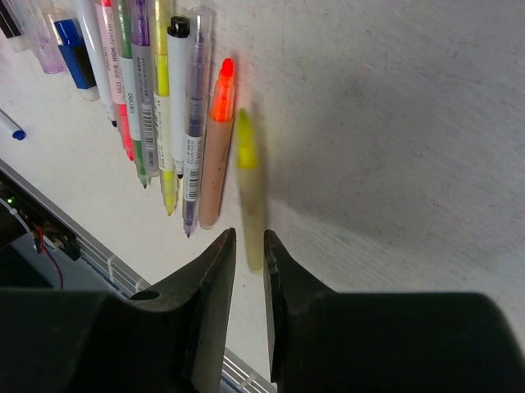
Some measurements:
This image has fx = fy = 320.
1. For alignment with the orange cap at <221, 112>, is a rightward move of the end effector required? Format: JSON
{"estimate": false}
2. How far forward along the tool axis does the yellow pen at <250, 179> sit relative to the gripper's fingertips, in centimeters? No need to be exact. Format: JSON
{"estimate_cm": 3}
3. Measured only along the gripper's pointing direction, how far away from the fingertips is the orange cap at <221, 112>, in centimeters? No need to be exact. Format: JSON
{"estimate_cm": 3}
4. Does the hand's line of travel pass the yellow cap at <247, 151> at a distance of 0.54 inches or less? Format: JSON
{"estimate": false}
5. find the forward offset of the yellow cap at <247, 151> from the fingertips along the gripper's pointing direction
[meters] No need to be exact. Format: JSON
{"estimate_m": 0.03}
